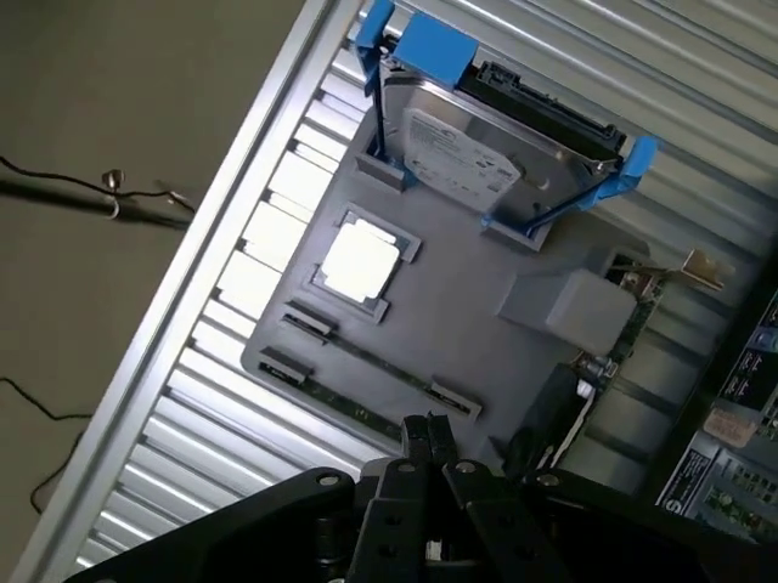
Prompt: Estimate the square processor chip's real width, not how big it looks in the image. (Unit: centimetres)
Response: 4 centimetres

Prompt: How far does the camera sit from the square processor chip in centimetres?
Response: 31 centimetres

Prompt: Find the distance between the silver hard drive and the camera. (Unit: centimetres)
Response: 21 centimetres

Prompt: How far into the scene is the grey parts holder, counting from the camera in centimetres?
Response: 33 centimetres

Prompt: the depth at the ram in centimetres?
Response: 32 centimetres

